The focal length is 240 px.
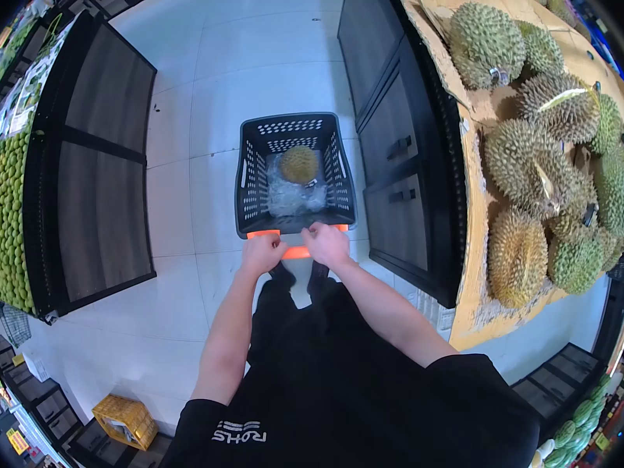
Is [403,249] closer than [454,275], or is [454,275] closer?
[454,275]

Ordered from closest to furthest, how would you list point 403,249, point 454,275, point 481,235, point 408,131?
1. point 481,235
2. point 454,275
3. point 408,131
4. point 403,249

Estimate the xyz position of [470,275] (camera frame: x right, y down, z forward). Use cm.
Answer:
(32.1, 8.1, 40.4)

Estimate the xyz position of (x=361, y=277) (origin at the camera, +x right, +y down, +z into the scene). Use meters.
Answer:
(0.089, 0.078, 0.418)

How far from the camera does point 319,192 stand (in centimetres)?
118.0

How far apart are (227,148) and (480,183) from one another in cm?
127.2

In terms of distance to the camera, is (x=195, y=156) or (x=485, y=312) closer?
(x=485, y=312)

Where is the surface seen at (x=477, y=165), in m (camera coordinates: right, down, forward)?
(0.347, -0.144, 0.398)

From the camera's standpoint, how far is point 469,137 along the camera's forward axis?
0.385 metres

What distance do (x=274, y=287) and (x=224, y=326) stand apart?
2.736ft

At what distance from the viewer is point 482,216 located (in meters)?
0.405

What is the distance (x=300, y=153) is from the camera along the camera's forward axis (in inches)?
42.18

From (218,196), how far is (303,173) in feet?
1.791

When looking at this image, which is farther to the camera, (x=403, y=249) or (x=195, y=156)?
(x=195, y=156)

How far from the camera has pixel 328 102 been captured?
1238 millimetres

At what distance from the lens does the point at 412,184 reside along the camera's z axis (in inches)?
27.10

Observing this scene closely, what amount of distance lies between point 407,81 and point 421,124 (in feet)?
0.512

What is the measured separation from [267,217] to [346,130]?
26.40 inches

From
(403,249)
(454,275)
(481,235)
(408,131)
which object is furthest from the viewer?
(403,249)

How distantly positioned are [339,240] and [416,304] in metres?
1.105

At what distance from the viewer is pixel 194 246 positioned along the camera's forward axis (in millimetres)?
1291

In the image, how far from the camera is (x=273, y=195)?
1.203 m

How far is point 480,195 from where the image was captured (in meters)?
0.401
